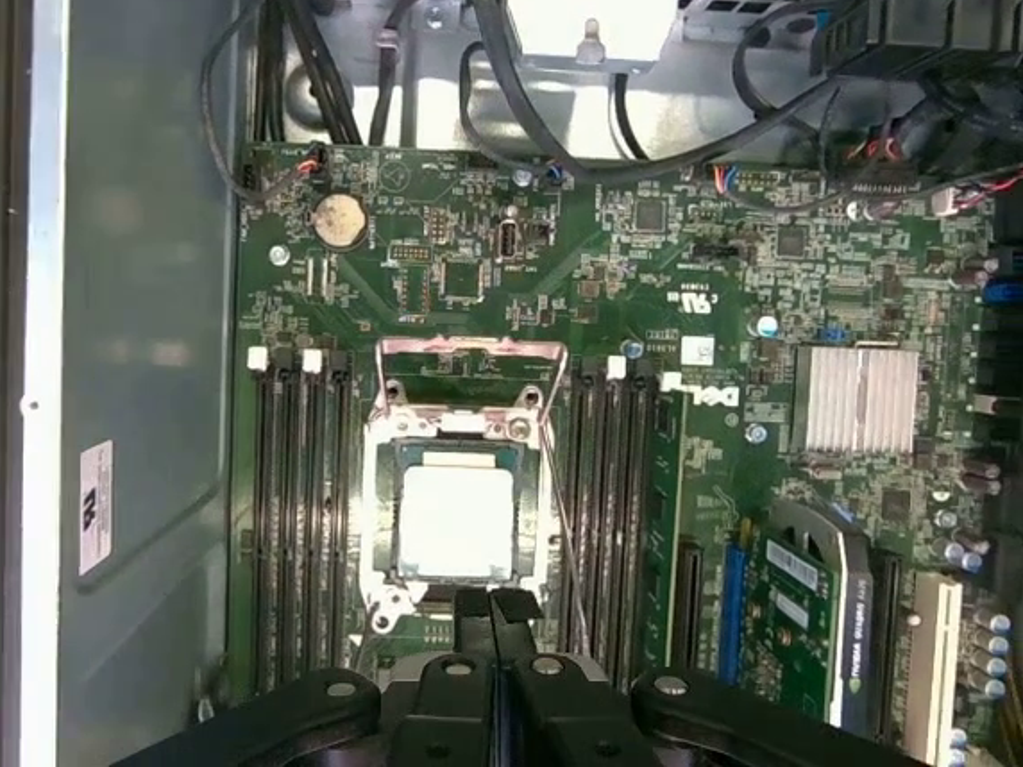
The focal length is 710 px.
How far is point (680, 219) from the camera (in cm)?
28.7
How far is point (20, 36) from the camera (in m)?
0.13
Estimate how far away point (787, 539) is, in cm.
25.6
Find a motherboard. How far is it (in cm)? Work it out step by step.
Location: (664, 408)
Edges: (234, 417), (995, 483)
Span in the image = sqrt((995 - 234)^2 + (483 - 417)^2) = 764 px
Physical span: about 31.0 cm
Distance from the camera = focal length * physical span / span in the image = 710 * 31.0 / 764 = 28.8 cm
